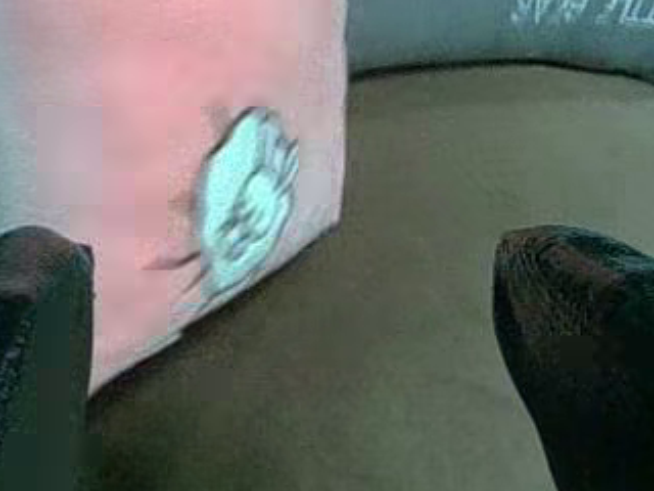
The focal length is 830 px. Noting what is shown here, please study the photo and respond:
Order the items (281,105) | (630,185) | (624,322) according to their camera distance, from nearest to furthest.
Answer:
(624,322) < (281,105) < (630,185)

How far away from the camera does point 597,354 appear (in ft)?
0.27

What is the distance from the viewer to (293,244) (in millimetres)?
438

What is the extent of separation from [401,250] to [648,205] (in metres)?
0.20

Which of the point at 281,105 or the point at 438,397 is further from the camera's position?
the point at 438,397

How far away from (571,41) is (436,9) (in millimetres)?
117

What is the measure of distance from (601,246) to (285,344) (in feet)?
1.31

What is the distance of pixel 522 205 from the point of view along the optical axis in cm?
57.2

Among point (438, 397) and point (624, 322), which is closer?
point (624, 322)

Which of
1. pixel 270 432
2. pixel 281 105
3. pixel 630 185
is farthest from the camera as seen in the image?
pixel 630 185

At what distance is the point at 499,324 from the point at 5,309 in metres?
0.06

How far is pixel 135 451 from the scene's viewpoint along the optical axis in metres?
0.45

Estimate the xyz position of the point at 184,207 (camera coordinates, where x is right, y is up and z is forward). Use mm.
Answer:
(-57, 15, 330)

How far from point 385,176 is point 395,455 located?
179mm

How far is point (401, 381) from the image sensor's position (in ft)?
1.61

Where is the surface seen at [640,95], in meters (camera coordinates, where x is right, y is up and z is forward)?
(0.241, 0.117, 0.669)

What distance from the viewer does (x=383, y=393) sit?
19.18 inches

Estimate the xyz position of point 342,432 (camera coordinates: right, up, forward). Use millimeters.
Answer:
(7, -104, 475)

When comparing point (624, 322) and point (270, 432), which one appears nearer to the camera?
point (624, 322)

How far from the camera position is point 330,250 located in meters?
0.52

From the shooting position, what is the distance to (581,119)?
0.63 meters

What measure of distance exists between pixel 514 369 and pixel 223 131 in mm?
237

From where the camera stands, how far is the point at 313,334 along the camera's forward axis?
490 millimetres
